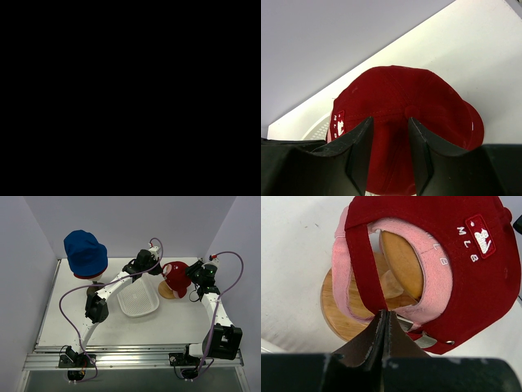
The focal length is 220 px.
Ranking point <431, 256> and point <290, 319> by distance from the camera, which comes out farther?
point <290, 319>
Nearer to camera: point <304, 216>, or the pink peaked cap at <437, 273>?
the pink peaked cap at <437, 273>
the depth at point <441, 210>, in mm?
146 mm
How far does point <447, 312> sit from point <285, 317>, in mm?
243 mm
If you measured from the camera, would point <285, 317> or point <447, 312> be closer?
point <447, 312>
